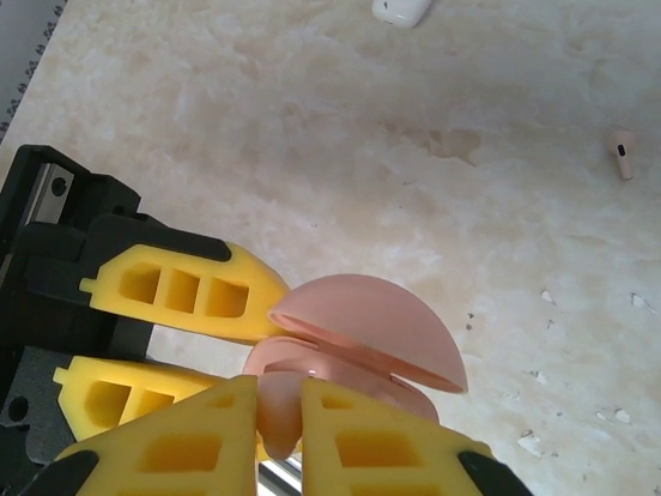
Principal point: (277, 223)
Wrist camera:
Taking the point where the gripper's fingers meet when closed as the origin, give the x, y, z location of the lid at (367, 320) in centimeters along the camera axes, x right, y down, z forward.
(1.9, -1.4, 1.1)
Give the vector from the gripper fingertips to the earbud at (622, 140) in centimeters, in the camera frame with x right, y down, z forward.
(22.8, -9.0, 21.7)
